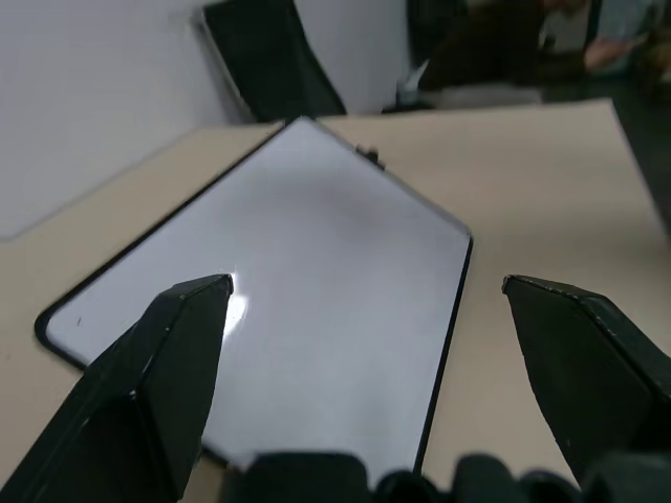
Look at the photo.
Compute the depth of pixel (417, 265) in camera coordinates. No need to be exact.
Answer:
33 cm
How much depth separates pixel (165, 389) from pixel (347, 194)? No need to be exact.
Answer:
28 cm
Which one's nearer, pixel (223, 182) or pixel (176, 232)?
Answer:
Pixel (176, 232)
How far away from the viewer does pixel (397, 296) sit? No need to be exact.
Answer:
30 cm
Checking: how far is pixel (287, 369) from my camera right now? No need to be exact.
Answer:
23 cm
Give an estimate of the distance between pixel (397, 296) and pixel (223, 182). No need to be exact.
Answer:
15 cm
